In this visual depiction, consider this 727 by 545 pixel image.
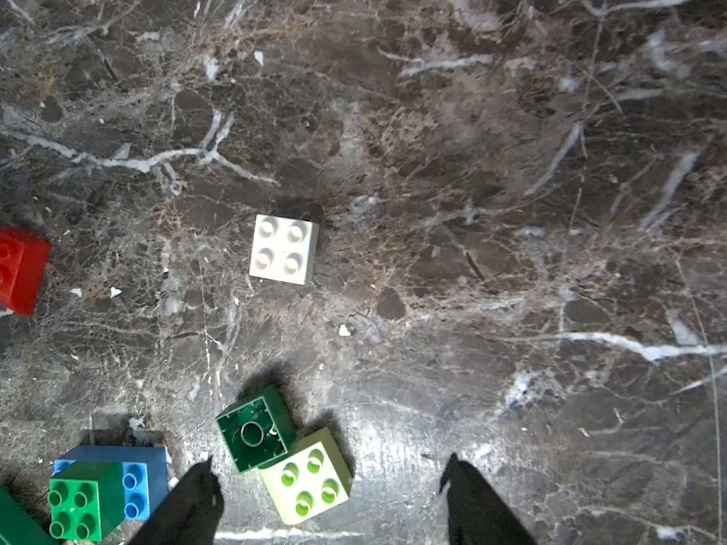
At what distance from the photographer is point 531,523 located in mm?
224

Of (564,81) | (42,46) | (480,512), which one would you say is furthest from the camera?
(42,46)

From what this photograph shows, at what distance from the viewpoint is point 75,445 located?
24.7 cm

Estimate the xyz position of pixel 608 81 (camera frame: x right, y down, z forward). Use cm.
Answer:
(12.3, -9.1, 20.8)

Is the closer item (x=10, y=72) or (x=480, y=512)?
(x=480, y=512)

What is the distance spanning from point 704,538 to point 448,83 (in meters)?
0.251

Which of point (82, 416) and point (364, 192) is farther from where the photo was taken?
point (82, 416)

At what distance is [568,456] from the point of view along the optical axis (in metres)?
0.221

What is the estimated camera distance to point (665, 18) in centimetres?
20.4

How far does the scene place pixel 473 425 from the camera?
8.81 inches

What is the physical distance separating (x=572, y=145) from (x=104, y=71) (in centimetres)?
27.9

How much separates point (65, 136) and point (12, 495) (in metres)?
0.232

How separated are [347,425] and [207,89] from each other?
204 millimetres

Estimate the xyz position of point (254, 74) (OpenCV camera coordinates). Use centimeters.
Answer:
(-6.6, -11.0, 22.2)

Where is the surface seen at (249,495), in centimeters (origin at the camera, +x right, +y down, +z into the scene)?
(-7.1, 12.6, 23.8)

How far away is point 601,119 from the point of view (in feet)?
0.686

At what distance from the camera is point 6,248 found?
0.219 m

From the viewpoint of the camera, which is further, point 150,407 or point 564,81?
point 150,407

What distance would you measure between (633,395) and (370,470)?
14.2 cm

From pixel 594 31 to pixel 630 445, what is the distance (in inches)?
7.79

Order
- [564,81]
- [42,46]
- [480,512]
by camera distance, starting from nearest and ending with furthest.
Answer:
[480,512], [564,81], [42,46]

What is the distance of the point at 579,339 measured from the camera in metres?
0.217

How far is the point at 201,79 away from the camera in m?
0.225
